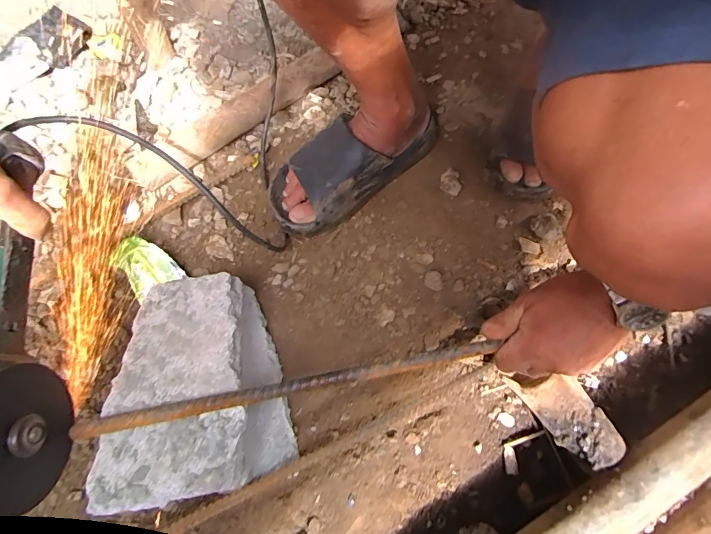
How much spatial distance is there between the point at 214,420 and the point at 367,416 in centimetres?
16.1

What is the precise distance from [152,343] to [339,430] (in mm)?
207

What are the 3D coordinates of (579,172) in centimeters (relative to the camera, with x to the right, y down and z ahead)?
(12.7, -5.4, 22.3)

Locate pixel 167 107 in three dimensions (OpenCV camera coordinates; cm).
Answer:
(-28.6, -24.3, 61.6)

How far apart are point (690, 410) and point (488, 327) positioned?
0.677 feet

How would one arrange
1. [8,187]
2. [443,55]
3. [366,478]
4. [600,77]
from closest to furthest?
[600,77] < [8,187] < [366,478] < [443,55]

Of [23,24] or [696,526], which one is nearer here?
[696,526]

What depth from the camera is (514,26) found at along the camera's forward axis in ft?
2.241

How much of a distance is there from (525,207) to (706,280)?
36.1 cm

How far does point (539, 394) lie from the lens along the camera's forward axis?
39.2 centimetres

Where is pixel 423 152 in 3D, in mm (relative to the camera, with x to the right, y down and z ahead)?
(96, -161, 562)

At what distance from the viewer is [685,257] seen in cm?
18.1

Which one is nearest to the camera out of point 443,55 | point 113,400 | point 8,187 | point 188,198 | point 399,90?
point 8,187

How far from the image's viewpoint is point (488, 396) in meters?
0.436

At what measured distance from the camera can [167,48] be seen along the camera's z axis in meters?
0.660

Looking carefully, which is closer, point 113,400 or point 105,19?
point 113,400

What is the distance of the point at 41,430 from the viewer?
11.90 inches

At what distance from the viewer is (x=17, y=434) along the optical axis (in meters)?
0.288

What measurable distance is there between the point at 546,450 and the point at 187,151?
556 mm

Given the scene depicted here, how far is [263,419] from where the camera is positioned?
42.1cm

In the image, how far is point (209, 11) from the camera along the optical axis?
0.672m

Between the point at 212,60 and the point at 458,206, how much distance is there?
460mm

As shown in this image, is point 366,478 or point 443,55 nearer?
point 366,478
